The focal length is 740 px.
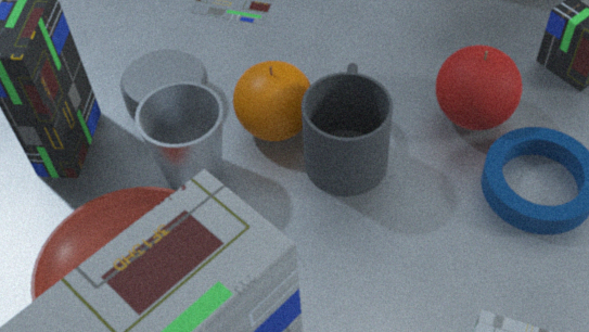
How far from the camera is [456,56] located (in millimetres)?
697

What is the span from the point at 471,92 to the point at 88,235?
0.364 m

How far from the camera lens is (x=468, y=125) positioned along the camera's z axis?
2.301 feet

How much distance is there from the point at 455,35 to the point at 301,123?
23.2 cm

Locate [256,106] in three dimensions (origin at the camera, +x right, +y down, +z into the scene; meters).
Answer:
(-0.034, -0.054, 0.683)

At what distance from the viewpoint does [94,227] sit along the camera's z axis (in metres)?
0.661

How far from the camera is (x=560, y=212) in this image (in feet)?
2.103

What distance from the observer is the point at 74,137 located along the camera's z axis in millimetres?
700

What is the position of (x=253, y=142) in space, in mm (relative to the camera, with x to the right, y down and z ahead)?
(-40, -23, 734)

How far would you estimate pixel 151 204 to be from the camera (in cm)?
66.8

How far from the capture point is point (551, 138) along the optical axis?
0.691m

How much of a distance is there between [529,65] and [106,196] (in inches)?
17.86

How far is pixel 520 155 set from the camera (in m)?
0.709
